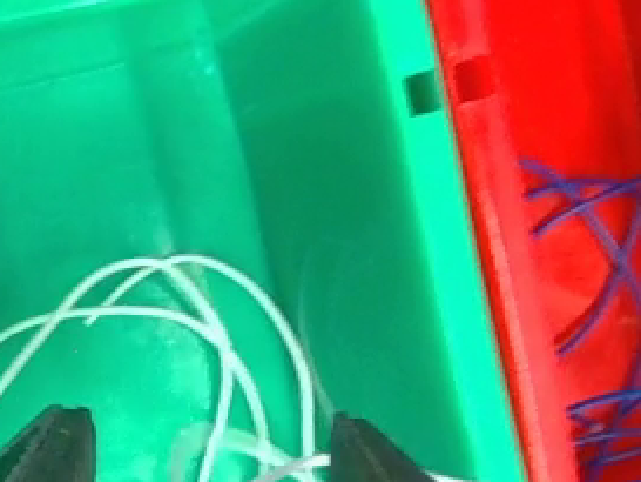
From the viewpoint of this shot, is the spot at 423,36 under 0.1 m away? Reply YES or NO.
NO
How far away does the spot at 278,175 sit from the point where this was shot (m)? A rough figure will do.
0.21 m
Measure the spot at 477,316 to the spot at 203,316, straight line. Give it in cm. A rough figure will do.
8 cm
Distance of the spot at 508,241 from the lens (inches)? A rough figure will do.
7 in
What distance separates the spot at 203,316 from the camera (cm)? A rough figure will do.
22 cm
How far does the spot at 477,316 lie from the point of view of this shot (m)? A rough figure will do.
0.17 m
